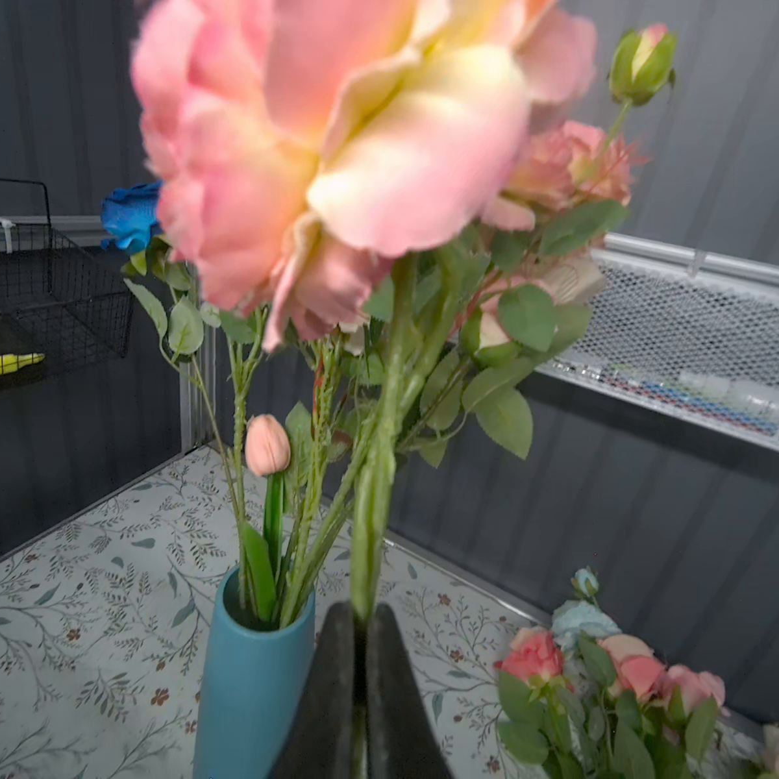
If the leaf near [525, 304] were moved slightly rightward in the frame, would it get farther from the blue vase in the image?
Answer: yes
Spin the picture a full turn in its own plane. Which side of the leaf is the blue vase on then, left or right?
Answer: left
